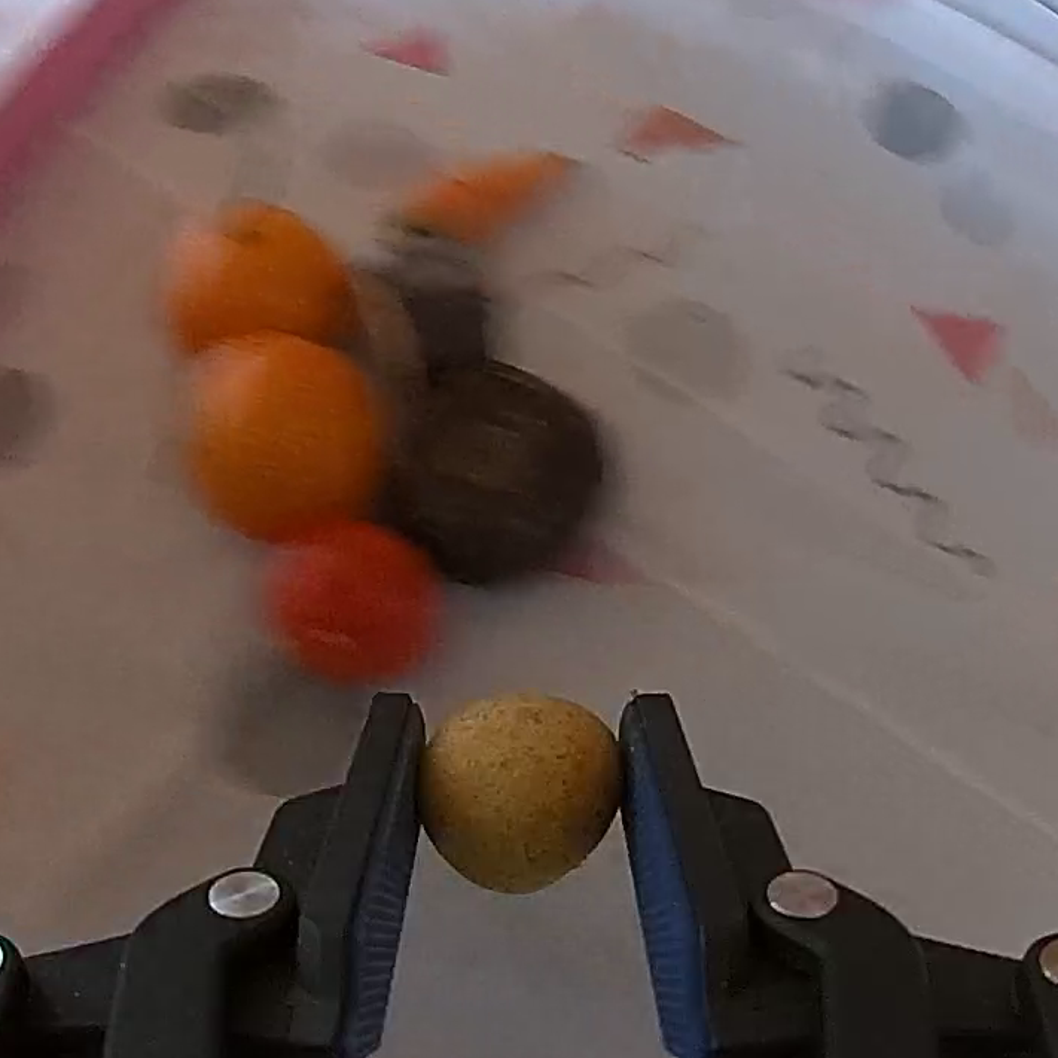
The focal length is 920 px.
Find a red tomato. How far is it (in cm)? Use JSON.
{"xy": [353, 600], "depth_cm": 15.3}
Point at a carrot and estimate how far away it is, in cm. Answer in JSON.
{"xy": [482, 189], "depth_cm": 22.1}
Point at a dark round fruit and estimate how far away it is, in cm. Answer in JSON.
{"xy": [494, 466], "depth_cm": 17.0}
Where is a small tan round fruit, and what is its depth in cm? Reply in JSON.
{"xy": [518, 810], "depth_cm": 10.5}
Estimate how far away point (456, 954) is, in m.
0.143
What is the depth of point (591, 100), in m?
0.261
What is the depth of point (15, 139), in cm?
22.3
